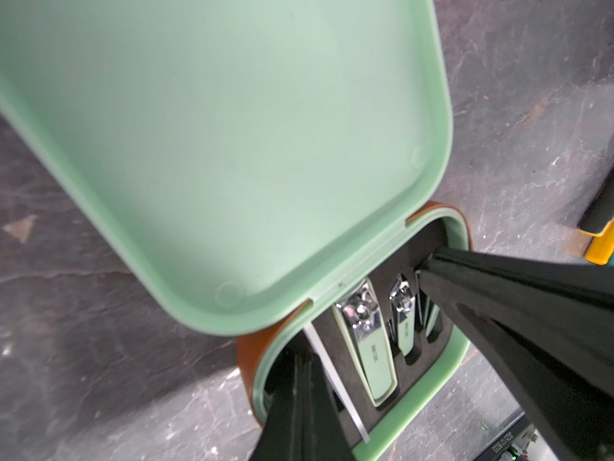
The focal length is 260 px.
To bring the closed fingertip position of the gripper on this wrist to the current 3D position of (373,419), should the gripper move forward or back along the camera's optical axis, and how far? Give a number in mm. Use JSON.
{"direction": "forward", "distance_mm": 30}

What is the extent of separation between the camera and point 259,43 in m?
0.067

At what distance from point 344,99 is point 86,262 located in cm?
8.5

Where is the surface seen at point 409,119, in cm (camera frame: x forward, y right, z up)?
(10.1, 4.0, 4.1)

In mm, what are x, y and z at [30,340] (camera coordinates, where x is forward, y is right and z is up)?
(64, -70, -26)

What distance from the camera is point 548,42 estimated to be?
0.451 ft

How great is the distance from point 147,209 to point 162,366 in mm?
50

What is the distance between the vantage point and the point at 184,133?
0.214 ft

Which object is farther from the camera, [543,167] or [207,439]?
[543,167]

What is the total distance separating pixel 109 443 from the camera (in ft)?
0.270

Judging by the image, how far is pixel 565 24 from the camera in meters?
0.140

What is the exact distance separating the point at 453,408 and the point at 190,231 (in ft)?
0.842

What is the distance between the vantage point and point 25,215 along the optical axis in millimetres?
56

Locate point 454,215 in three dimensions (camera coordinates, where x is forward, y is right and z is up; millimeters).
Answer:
(112, 63, 6)

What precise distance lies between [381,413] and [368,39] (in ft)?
0.492

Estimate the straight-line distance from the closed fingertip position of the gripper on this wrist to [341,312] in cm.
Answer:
2.5

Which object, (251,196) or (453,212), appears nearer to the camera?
(251,196)

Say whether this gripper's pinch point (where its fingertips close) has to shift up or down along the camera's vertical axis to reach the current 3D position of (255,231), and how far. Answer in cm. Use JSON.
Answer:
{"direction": "up", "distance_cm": 4.8}

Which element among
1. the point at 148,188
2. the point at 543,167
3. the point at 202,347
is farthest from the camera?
the point at 543,167

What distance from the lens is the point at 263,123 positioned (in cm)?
7.3

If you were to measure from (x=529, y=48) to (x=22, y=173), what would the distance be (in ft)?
0.671

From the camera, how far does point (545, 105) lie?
0.155 m

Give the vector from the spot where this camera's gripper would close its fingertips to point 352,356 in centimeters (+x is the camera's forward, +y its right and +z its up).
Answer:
(1.1, 2.1, 0.0)

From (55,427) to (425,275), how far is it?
0.134 m

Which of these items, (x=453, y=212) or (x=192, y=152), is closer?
(x=192, y=152)

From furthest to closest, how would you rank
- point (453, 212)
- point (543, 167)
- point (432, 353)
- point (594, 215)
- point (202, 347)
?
point (594, 215)
point (543, 167)
point (432, 353)
point (453, 212)
point (202, 347)

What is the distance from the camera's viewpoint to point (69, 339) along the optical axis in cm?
6.8
